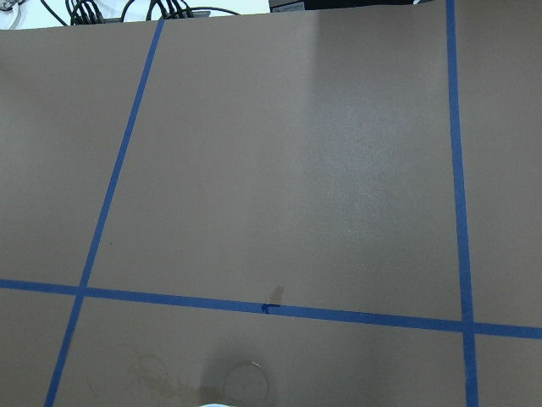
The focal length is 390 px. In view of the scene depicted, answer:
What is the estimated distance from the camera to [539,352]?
1.111 ft

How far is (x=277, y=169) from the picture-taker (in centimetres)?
45.0

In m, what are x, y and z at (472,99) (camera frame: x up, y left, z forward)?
(0.115, -0.226, 0.440)

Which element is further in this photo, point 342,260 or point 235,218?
point 235,218

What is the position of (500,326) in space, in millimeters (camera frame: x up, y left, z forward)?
(-112, -206, 351)

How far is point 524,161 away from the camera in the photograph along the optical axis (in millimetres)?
403

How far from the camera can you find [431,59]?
46.9 cm

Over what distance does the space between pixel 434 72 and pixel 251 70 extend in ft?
0.735

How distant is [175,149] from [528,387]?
433 mm

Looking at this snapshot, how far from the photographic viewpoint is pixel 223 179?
1.503 ft

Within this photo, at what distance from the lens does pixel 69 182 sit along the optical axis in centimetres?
49.5

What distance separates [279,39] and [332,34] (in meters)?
0.069

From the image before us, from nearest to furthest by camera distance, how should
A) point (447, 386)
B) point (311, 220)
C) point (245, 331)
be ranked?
point (447, 386) → point (245, 331) → point (311, 220)

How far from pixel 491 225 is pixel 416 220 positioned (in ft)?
0.232

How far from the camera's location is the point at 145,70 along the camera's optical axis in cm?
54.4

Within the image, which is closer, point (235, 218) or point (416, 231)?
point (416, 231)

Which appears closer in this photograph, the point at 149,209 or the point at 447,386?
the point at 447,386

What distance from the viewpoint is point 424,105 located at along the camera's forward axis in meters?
0.448

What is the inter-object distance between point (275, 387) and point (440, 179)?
26.7 centimetres

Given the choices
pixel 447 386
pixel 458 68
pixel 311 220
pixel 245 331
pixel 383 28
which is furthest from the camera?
pixel 383 28

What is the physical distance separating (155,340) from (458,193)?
346 millimetres

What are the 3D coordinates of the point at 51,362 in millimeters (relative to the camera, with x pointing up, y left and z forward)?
(-170, 233, 412)

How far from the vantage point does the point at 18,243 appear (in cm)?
47.4
